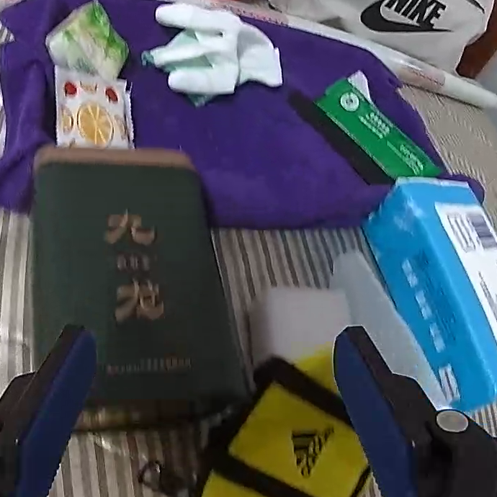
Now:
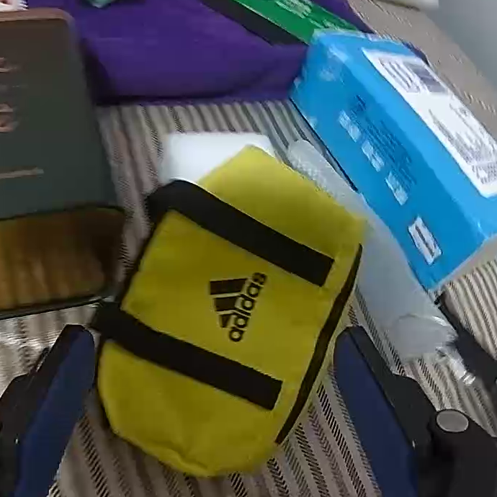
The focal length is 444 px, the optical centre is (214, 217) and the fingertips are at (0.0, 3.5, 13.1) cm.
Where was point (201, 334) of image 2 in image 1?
[281, 470]
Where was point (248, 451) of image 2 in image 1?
out of view
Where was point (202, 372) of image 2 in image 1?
[277, 495]
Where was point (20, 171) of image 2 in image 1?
[171, 362]
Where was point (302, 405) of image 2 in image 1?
out of view
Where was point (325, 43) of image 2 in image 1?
[405, 193]
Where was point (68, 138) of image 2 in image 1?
[208, 328]
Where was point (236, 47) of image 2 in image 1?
[329, 189]
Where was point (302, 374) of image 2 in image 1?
out of view
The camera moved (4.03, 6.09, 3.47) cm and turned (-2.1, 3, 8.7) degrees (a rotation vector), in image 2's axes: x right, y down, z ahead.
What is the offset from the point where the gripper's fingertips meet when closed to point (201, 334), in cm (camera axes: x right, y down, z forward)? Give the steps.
In image 1: (281, 470)
Lens distortion: too large to triangulate
Depth by eye ≈ 14.0 cm
Right of the camera = (x - centre x) * depth / focal length = (201 - 214) * 14.0 / 444 = -0.4 cm
Down from the camera = (y - centre y) * depth / focal length = (334 - 217) * 14.0 / 444 = 3.7 cm
From the fingertips = (right, down, depth) - fingertips = (-0.4, 3.7, 14.0) - (0.0, 3.5, 13.1) = (-0.4, 0.2, 0.9) cm
Is that point where the fingertips would close? maybe
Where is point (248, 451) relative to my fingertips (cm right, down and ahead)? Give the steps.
In image 1: out of view, so can't triangulate
Depth by eye ≈ 12.7 cm
Right of the camera ≈ 1.1 cm
Down from the camera ≈ 7.5 cm
From the fingertips = (right, down, depth) - fingertips = (1.1, 7.5, 12.7) - (0.0, 3.5, 13.1) = (1.1, 4.0, -0.4) cm
Is that point where the fingertips would close? no
